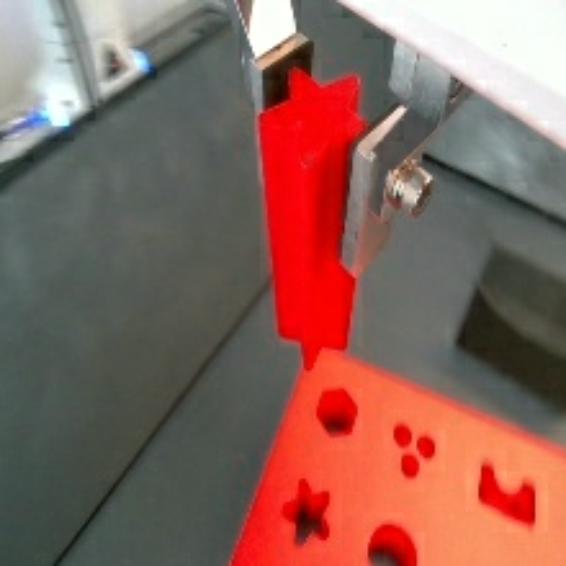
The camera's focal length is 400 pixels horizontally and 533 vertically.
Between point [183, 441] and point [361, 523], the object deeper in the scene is point [183, 441].
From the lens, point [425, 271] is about 498 mm away.
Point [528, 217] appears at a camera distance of 544 mm.
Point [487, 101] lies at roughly 571 mm from the camera.
